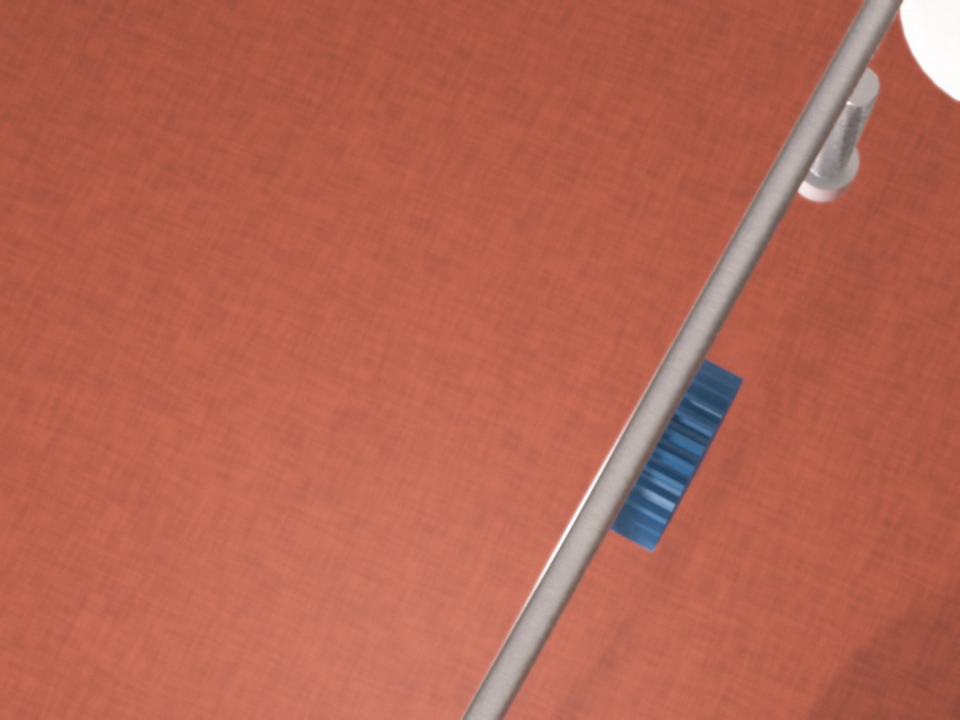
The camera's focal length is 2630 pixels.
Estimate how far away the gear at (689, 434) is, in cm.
64.7
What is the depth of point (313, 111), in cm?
109.5
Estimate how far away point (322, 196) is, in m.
1.085
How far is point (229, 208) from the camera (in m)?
1.083
